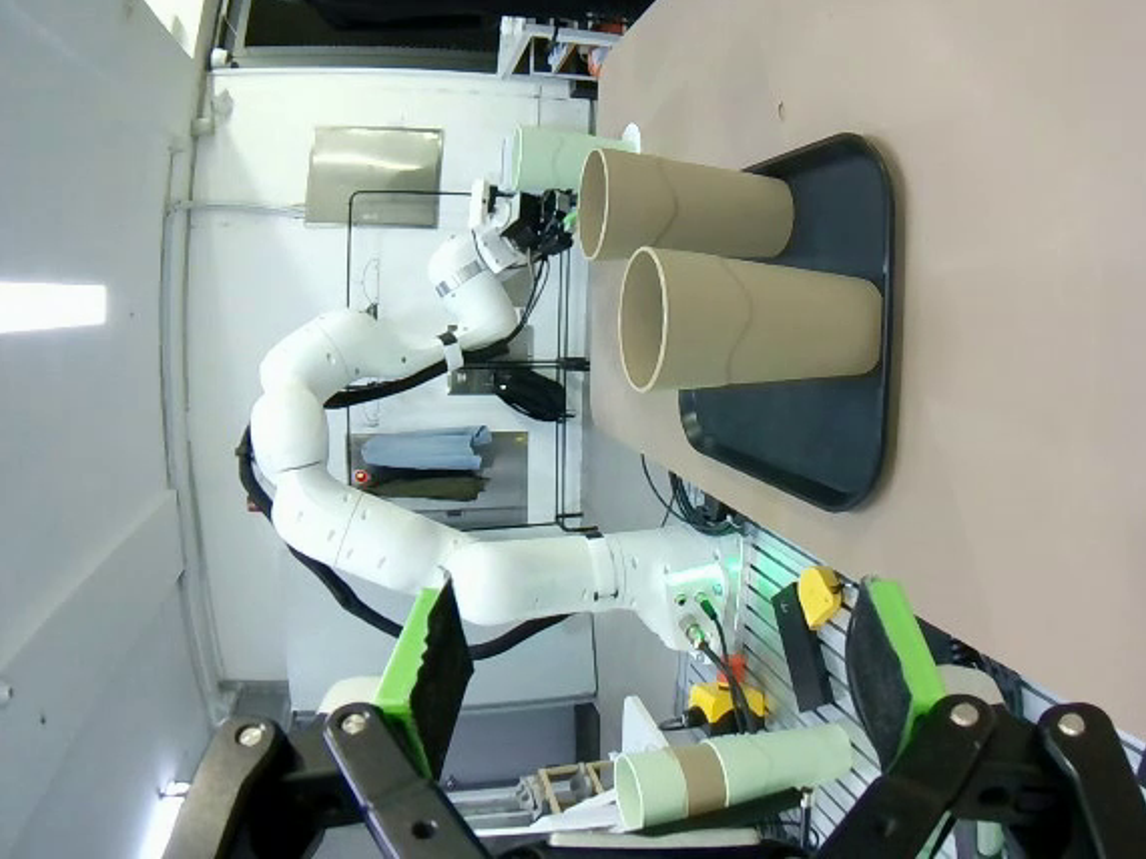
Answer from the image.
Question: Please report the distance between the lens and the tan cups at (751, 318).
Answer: ~411 millimetres

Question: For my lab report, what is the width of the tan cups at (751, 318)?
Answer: ~73 millimetres

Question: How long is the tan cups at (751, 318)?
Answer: ~171 millimetres

